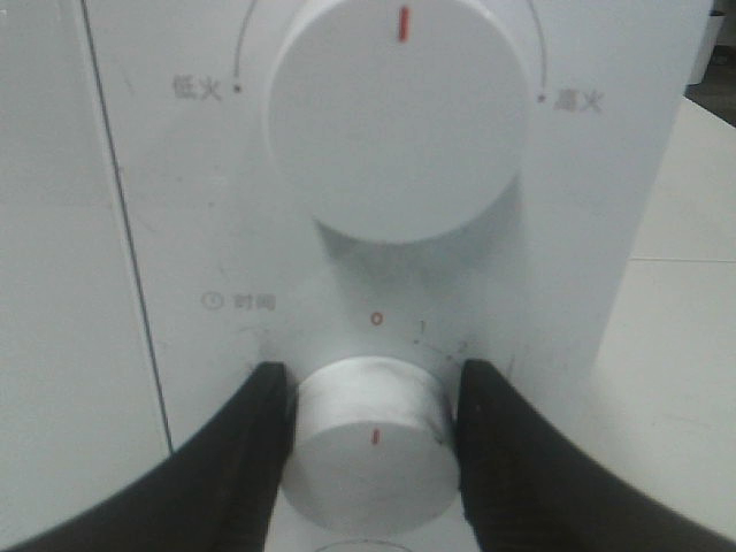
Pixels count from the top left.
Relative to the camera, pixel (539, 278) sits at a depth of 11.1 centimetres.
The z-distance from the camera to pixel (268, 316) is 11.5 centimetres.
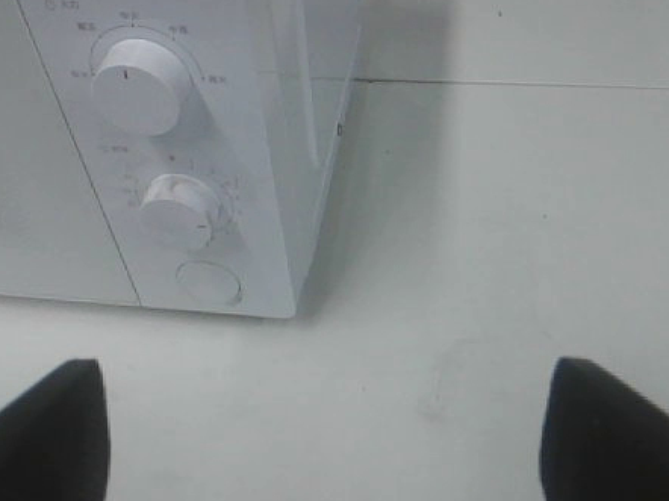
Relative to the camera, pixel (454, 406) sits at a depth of 41.4 centimetres.
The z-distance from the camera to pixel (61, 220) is 39.9 centimetres.
